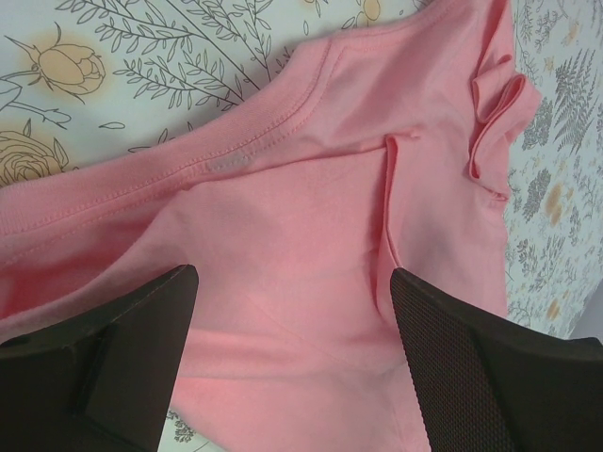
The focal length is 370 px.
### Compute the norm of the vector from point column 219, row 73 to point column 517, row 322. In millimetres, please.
approx 539 millimetres

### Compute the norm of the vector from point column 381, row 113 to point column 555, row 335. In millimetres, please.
approx 730 millimetres

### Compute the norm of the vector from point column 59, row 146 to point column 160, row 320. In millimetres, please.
approx 72 millimetres

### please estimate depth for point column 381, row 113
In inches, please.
Maybe 7.5 inches.

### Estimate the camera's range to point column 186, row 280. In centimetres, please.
It's roughly 13.8 centimetres from the lens.

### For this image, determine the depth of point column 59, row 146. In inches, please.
Point column 59, row 146 sits about 5.0 inches away.

